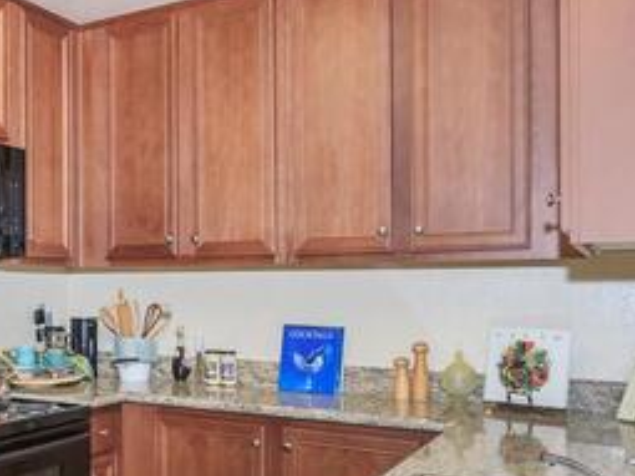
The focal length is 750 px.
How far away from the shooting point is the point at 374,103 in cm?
276

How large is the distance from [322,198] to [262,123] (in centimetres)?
37

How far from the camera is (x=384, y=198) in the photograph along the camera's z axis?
273 centimetres

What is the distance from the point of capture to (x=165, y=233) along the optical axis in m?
2.96

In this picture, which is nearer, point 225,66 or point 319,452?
point 319,452

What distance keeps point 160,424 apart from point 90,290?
3.27 feet

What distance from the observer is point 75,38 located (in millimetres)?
3101

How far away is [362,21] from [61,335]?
1767mm

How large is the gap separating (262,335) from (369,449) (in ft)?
2.91

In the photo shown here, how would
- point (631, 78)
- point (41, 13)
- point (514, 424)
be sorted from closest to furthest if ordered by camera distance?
point (631, 78) → point (514, 424) → point (41, 13)

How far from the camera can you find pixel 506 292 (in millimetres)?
2930

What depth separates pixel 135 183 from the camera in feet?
9.94

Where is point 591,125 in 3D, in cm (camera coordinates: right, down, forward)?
(49, -20, 159)

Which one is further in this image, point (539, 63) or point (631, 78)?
point (539, 63)

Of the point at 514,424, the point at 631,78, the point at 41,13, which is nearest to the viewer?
the point at 631,78

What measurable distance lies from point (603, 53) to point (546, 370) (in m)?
1.38

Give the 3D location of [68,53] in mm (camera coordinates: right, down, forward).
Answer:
(-1037, -772, 3071)

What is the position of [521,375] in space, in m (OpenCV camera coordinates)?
(0.65, 0.47, 2.71)

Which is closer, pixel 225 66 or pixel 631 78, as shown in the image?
pixel 631 78

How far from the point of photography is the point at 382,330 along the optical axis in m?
3.03

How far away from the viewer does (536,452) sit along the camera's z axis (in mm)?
2002

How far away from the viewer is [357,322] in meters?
3.06

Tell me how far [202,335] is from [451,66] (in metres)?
1.45
